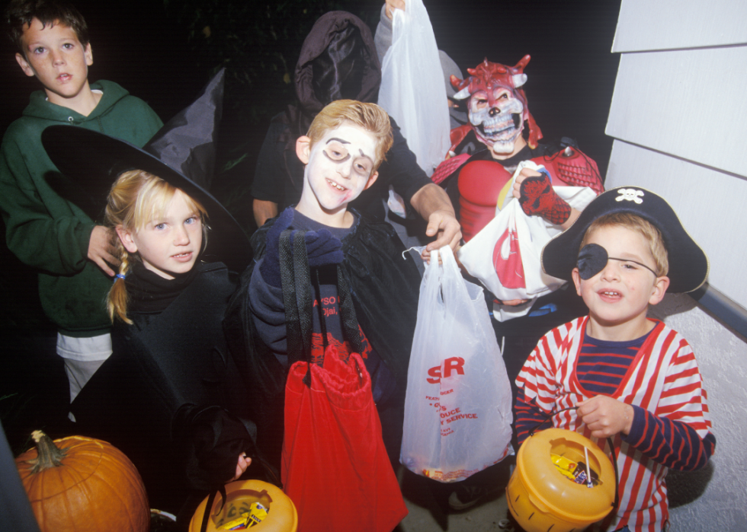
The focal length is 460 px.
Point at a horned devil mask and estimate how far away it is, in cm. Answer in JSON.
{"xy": [498, 104], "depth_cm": 114.7}
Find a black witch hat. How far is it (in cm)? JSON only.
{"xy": [161, 160], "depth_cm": 93.0}
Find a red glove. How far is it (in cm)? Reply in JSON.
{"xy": [543, 199], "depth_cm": 103.0}
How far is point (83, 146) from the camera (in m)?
0.942
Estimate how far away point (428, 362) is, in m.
1.028
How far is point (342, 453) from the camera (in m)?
0.977
